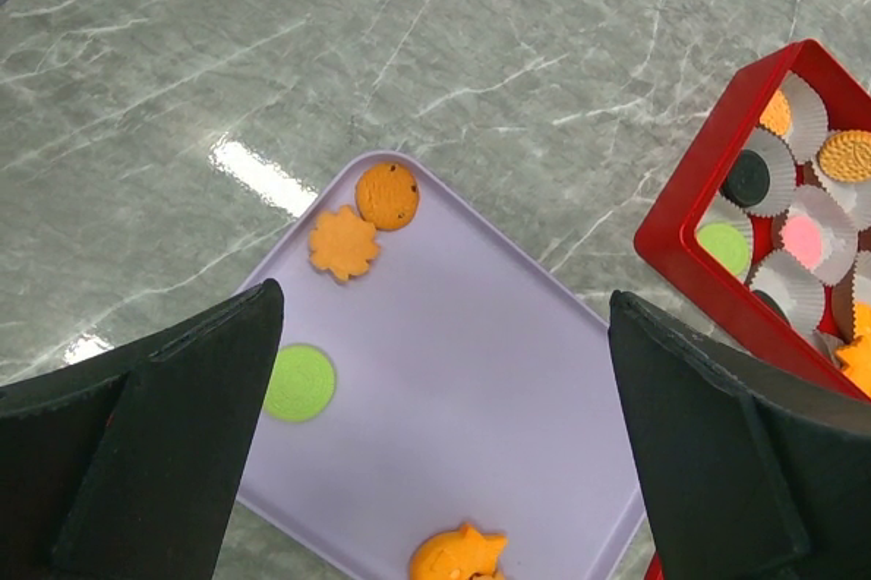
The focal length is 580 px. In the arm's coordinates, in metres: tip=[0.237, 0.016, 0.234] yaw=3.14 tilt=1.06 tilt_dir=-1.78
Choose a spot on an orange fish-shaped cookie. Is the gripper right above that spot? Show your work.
Orange fish-shaped cookie: at (463, 554)
Where the gripper would land: (339, 309)
Gap right in the image ≈ 0.078 m
Gap up in the image ≈ -0.148 m
Image right, in the arm's axes = (cos(yaw), sin(yaw)) = (cos(3.14), sin(3.14)) = (-1.000, 0.002)
Image up, in the arm's axes = (-sin(yaw), cos(yaw)) = (-0.002, -1.000)
Move = gap right × image right + gap up × image up = 0.078 × (-1.000, 0.002) + (-0.148) × (-0.002, -1.000) = (-0.078, 0.148) m
Target = tip + move = (0.237, 0.016) + (-0.078, 0.148) = (0.159, 0.164) m
Length of the move = √((-0.078)² + 0.148²) = 0.167 m
Lined up (within 0.02 m)? 0.167 ≥ 0.02, so no
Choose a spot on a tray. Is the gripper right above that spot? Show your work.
Tray: at (473, 412)
Where the gripper would land: (339, 309)
Gap right in the image ≈ 0.089 m
Gap up in the image ≈ -0.066 m
Image right, in the arm's axes = (cos(yaw), sin(yaw)) = (cos(3.14), sin(3.14)) = (-1.000, 0.002)
Image up, in the arm's axes = (-sin(yaw), cos(yaw)) = (-0.002, -1.000)
Move = gap right × image right + gap up × image up = 0.089 × (-1.000, 0.002) + (-0.066) × (-0.002, -1.000) = (-0.089, 0.066) m
Target = tip + move = (0.237, 0.016) + (-0.089, 0.066) = (0.148, 0.082) m
Length of the move = √((-0.089)² + 0.066²) = 0.111 m
Lined up (within 0.02 m)? 0.111 ≥ 0.02, so no
